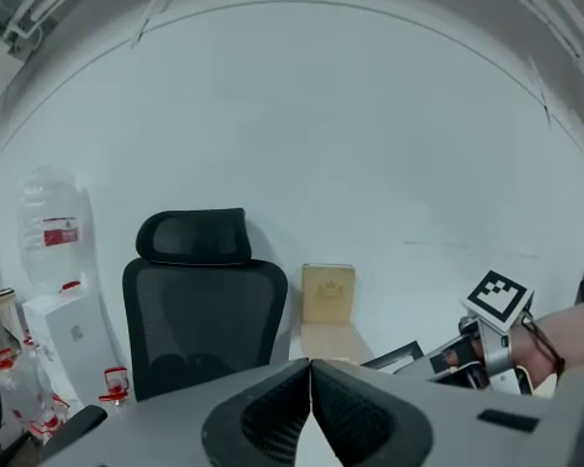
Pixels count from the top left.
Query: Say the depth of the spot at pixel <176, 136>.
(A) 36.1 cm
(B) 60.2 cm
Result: B
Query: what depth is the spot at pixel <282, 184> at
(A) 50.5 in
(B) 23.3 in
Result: B
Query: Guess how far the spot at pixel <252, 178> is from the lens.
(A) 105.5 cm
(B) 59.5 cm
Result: B
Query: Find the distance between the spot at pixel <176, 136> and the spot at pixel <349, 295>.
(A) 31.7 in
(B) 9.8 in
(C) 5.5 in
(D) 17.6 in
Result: A
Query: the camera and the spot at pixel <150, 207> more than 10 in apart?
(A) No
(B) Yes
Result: B
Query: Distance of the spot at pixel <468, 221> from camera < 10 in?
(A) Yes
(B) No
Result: B
